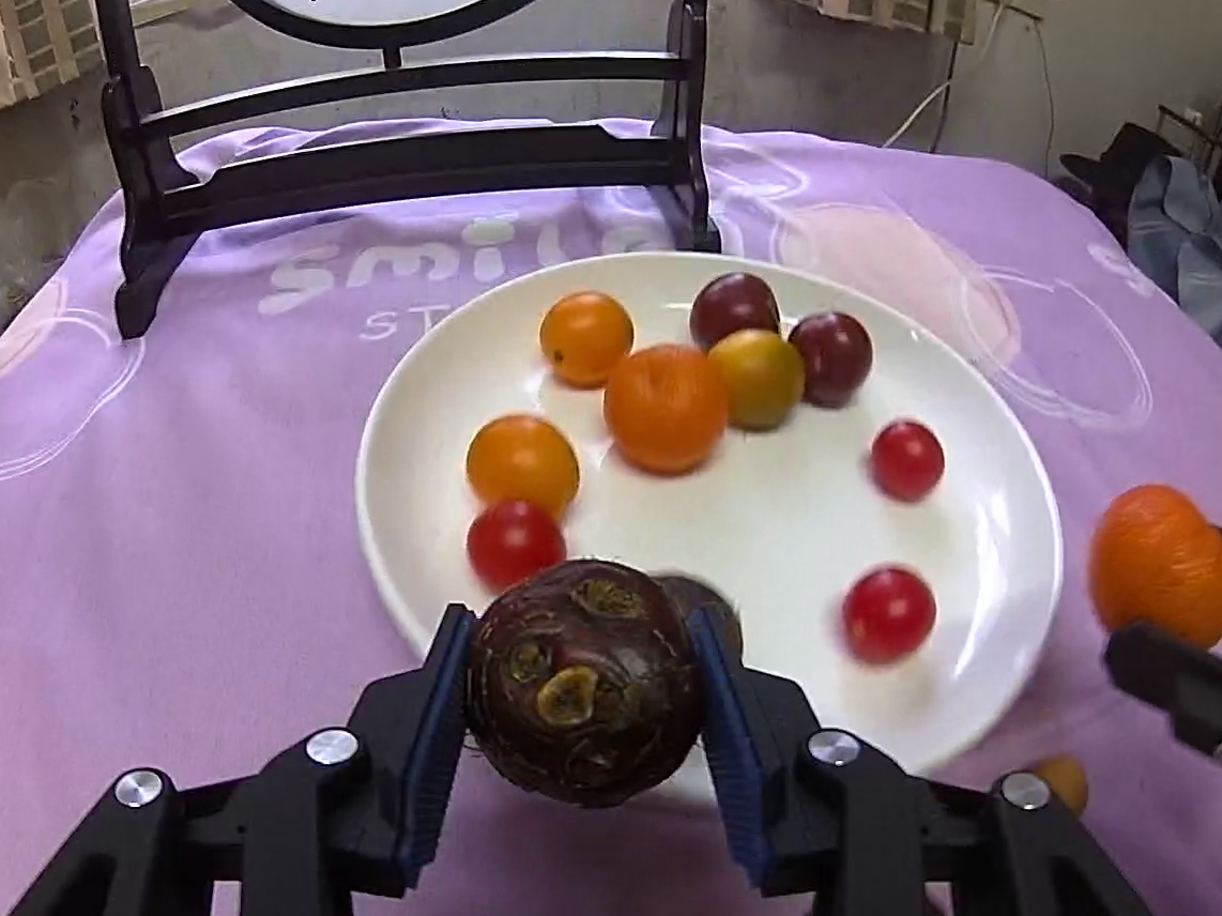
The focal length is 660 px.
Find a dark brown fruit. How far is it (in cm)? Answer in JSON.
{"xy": [580, 682], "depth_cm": 9.8}
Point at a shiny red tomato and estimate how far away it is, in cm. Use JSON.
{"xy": [907, 459], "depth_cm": 22.5}
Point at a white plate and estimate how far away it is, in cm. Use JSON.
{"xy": [782, 517], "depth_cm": 23.3}
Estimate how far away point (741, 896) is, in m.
0.147
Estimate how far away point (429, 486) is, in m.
0.229
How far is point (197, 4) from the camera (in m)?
0.675
